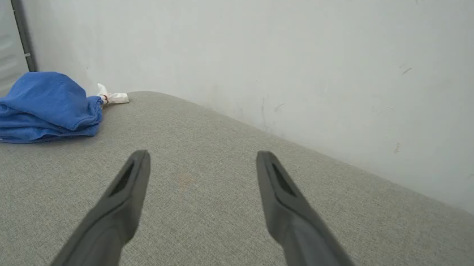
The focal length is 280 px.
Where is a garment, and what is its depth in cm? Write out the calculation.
Location: (46, 110)
Endpoints: (38, 72), (38, 142)
Size in the image = 142 − 72 = 70 px
Actual size ≈ 10.4 cm
Depth = focal length × actual size / size in the image = 280 × 10.4 / 70 = 41.6 cm
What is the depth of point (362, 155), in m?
0.49
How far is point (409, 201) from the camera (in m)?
0.32
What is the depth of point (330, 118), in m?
0.51
